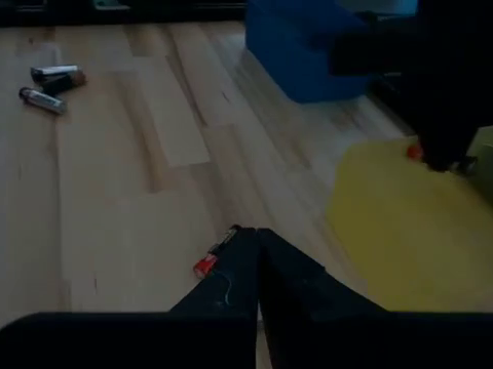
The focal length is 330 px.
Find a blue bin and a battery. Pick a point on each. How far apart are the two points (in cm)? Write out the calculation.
Blue bin: pixel (287, 32), depth ≈ 37.6 cm
Battery: pixel (33, 97), depth ≈ 33.5 cm
Difference in the image plane ≈ 27.8 cm
Depth difference = 37.6 - 33.5 = 4.1 cm
Straight-line distance = √(difference in the image plane² + depth difference²) = √(27.8² + 4.1²) = 28.1 cm
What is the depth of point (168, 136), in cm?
33.4
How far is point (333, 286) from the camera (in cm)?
6.7
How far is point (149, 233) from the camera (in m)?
0.257
